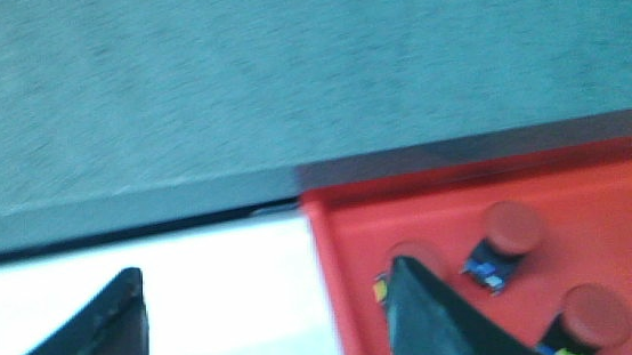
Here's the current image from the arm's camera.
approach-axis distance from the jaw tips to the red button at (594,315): 15.8 cm
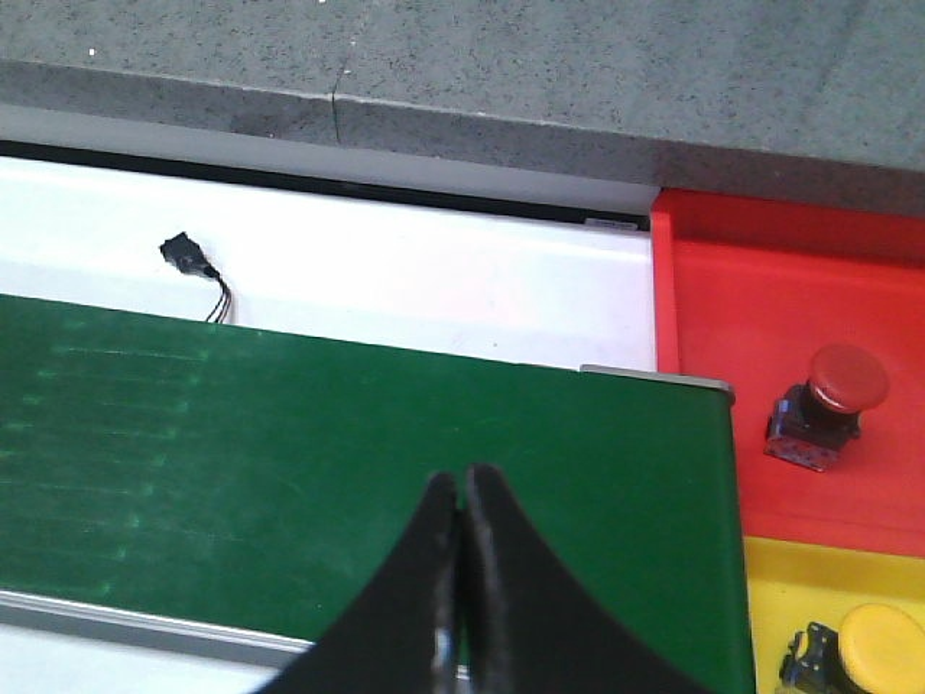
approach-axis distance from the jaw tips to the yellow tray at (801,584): 19.7 cm
